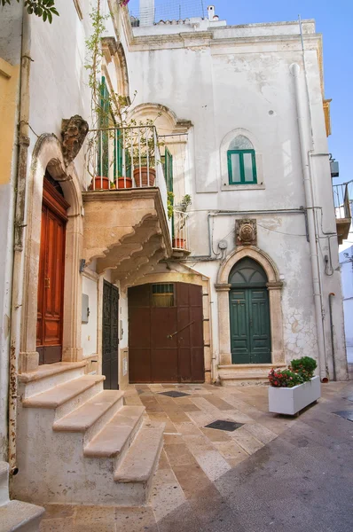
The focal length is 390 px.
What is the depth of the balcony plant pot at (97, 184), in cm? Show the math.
Opposite edges: (89, 185), (109, 185)
Actual span ~ 30.0 cm
Span in pixels = 109 - 89 = 20 px
Depth = focal length * actual span / span in pixels = 390 * 30.0 / 20 = 585.0 cm
